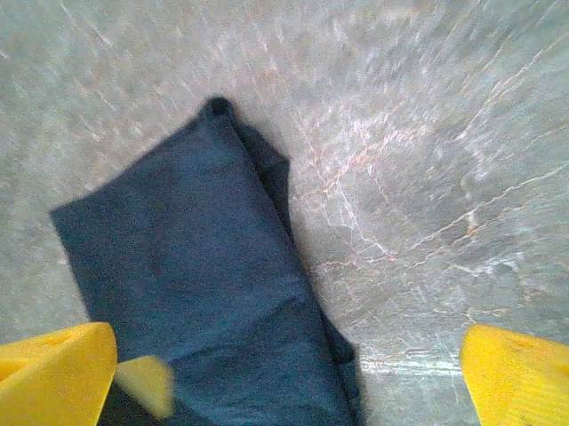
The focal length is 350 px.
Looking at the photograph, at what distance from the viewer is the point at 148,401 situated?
16.2 centimetres

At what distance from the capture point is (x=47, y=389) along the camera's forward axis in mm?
69

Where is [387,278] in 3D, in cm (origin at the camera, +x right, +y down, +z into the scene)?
(6.3, 4.3, 22.0)

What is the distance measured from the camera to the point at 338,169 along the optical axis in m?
0.22

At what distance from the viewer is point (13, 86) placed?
1.109ft

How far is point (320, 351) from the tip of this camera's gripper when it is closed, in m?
0.15

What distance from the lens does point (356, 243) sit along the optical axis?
0.736 ft

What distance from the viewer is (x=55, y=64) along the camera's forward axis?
309 millimetres

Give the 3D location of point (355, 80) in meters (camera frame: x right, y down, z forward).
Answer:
(0.040, -0.078, 0.207)

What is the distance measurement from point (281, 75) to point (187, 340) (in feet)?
0.67

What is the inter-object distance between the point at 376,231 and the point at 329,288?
0.05 m

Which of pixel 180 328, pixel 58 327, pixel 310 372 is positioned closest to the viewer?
pixel 310 372

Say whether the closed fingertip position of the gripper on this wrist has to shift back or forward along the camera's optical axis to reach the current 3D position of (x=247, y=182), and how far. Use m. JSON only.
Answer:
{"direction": "forward", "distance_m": 0.126}

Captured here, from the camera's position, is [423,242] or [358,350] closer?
[423,242]

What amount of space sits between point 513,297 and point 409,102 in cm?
12.5

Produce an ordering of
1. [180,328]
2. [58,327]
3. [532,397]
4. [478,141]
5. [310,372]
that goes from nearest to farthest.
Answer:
[532,397] → [478,141] → [310,372] → [180,328] → [58,327]

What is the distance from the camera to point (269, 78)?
0.23 m

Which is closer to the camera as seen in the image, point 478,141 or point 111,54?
point 478,141

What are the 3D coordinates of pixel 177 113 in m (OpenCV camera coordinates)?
(-0.084, -0.074, 0.264)

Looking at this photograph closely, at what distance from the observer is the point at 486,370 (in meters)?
0.08

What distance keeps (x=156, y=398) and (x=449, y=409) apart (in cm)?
17.8

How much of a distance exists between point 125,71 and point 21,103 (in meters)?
0.14

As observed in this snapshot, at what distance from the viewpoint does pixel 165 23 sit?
254mm

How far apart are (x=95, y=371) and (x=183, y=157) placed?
171 millimetres

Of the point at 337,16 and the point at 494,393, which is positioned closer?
the point at 494,393

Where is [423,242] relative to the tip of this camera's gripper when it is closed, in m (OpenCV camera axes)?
(0.081, -0.016, 0.114)

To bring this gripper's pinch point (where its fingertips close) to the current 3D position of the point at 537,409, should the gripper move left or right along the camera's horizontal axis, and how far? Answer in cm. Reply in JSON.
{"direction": "right", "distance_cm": 4.8}
